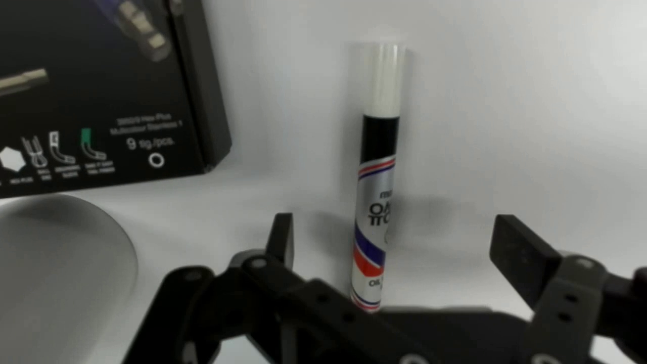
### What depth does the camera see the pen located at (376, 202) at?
159 mm, roughly.

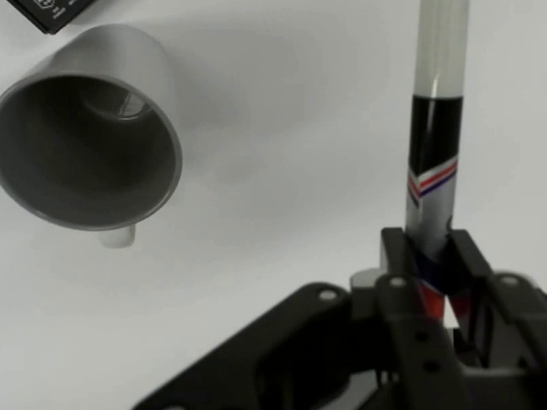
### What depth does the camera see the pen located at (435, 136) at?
140 mm, roughly.

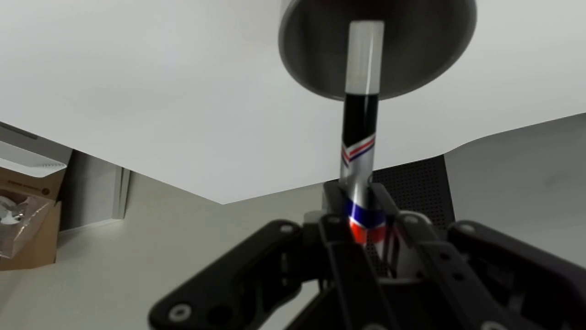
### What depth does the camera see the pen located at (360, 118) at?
148 mm, roughly.

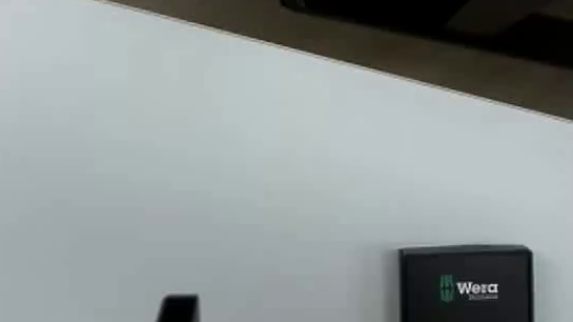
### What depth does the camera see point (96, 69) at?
612 mm, roughly.

